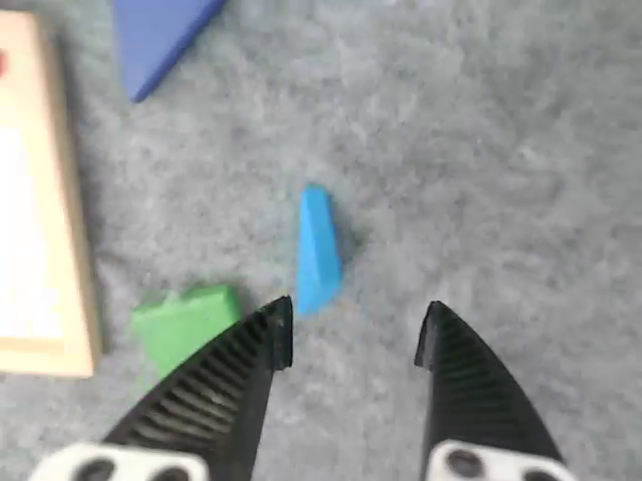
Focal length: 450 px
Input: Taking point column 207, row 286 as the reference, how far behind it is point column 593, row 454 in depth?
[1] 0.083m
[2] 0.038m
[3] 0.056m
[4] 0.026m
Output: [4]
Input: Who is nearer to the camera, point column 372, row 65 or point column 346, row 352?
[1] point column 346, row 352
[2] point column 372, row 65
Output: [2]
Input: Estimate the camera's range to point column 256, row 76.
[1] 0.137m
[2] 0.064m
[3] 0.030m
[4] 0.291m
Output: [1]
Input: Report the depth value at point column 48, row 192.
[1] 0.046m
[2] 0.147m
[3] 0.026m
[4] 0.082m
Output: [2]
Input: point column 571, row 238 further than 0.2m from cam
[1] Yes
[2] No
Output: [2]
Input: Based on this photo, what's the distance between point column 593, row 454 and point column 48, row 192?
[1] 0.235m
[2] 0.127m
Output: [1]
